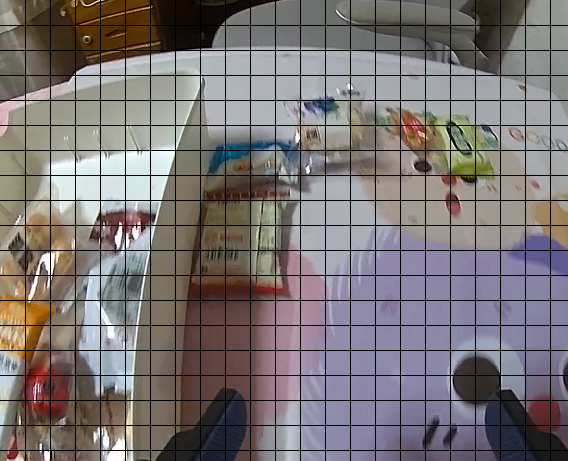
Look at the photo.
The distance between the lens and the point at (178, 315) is 24.2 centimeters.
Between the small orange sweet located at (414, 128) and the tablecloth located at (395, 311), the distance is 16.9 centimeters.
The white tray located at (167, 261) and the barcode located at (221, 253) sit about 5.9 centimeters from each other.
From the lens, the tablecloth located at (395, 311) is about 26.2 centimeters away.
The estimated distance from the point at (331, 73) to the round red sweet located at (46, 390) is 39.3 centimeters.
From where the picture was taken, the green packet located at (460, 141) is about 32.0 centimeters away.
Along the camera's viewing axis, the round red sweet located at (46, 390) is 19.3 centimeters out.
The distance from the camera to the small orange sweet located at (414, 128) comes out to 32.5 centimeters.
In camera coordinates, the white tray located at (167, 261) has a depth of 22.5 centimeters.
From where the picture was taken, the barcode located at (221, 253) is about 27.7 centimeters away.
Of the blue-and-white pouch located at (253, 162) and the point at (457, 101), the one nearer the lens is the blue-and-white pouch located at (253, 162).
